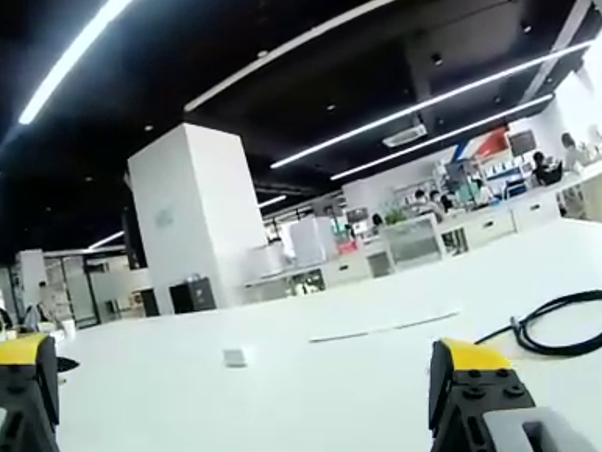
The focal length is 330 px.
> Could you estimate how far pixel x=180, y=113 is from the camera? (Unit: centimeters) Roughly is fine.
About 327 centimeters from the camera.
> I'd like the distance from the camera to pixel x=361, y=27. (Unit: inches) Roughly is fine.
Around 112 inches.
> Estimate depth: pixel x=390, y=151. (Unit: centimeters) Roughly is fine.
I'd say 529 centimeters.
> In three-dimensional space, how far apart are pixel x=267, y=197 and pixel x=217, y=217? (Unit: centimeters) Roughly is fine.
Estimated: 191 centimeters.
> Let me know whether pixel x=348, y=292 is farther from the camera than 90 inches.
no
